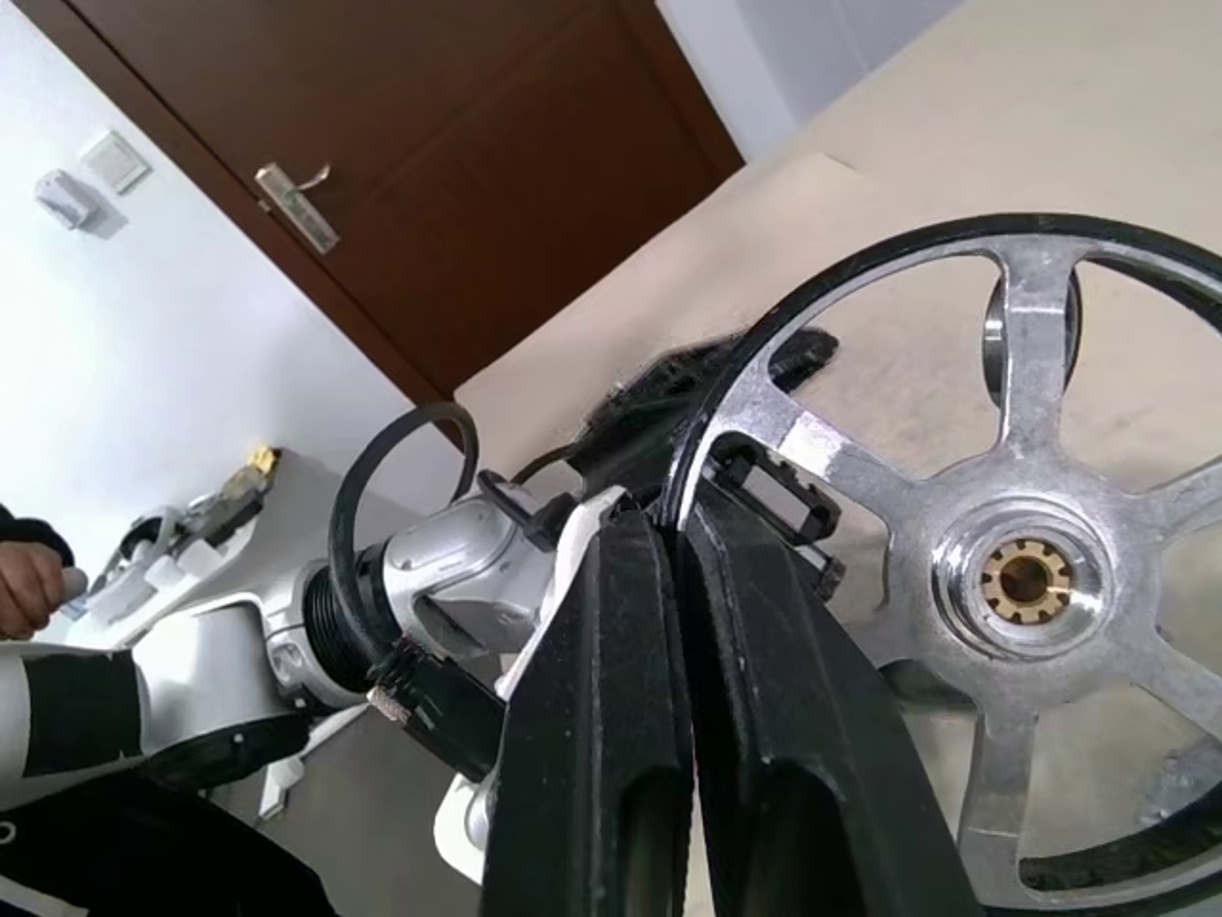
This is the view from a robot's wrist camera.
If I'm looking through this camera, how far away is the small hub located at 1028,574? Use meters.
Somewhere near 0.095 meters.
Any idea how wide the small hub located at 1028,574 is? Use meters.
It measures about 0.011 meters.
